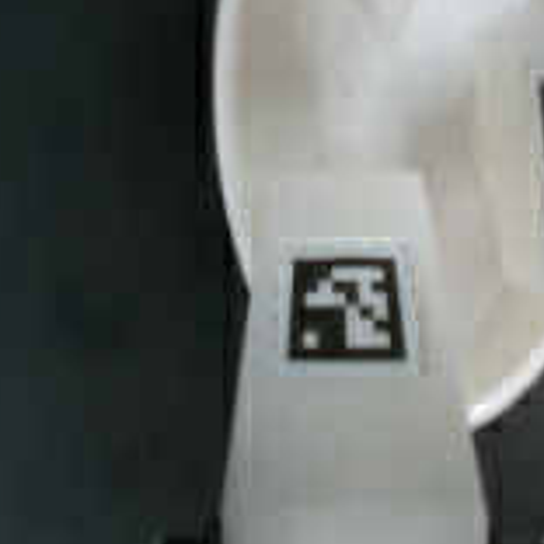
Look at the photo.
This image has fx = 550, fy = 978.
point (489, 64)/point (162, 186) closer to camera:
point (489, 64)
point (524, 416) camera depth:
0.169 m
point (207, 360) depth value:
0.174 m
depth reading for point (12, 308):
0.175 m
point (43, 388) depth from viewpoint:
0.178 m
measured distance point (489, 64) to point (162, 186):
0.094 m
